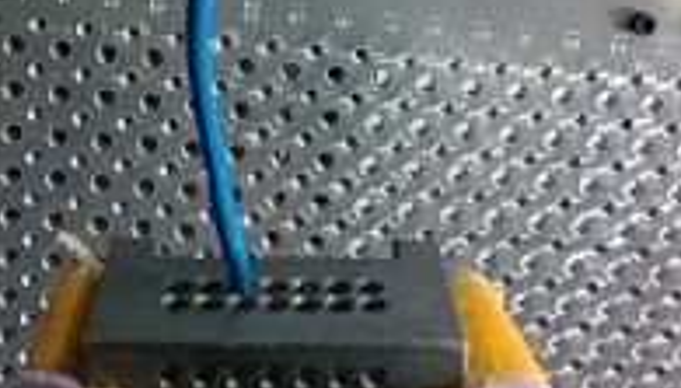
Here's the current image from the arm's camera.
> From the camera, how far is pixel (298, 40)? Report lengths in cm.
The camera is 45.0 centimeters from pixel (298, 40).
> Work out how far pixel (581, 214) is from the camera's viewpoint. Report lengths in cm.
It's about 48.9 centimeters away.
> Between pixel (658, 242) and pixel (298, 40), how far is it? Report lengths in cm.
The distance is about 19.1 centimeters.
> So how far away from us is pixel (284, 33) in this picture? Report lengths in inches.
It's about 17.7 inches away.
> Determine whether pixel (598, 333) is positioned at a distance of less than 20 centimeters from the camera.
nope
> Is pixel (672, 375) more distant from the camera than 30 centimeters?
yep
